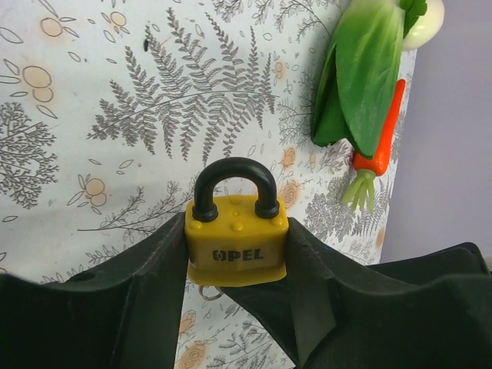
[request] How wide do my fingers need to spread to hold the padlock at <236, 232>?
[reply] I'd put it at 0.043 m.
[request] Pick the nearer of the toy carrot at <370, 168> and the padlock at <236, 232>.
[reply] The padlock is the nearer one.
